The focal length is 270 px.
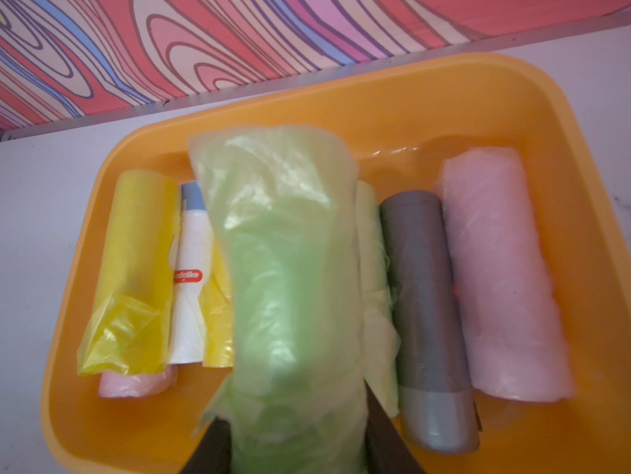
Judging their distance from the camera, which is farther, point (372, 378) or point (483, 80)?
point (483, 80)

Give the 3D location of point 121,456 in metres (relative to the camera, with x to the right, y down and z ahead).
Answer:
(-0.127, 0.133, 0.164)

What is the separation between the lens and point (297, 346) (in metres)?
0.063

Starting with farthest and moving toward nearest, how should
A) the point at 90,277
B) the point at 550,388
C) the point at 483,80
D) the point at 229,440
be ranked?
the point at 90,277 → the point at 483,80 → the point at 550,388 → the point at 229,440

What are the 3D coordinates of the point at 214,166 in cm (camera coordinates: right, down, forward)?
(-2.8, -1.8, 7.0)

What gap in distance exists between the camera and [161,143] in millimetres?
244

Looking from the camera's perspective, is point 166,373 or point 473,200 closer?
point 473,200

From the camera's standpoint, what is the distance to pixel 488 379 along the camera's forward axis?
6.29 inches

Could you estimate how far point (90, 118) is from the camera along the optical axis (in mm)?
398

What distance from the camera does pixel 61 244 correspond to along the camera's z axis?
1.037 feet

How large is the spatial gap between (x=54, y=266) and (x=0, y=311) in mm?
89

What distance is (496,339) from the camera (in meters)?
0.160

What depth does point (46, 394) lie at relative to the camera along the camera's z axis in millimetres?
177

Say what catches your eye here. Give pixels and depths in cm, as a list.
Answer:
- storage box (595, 369): 14.5 cm

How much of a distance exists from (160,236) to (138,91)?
29.0 centimetres

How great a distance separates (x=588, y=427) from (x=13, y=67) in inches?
26.04

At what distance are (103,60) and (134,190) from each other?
25.9 centimetres

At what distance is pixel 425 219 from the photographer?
0.188m
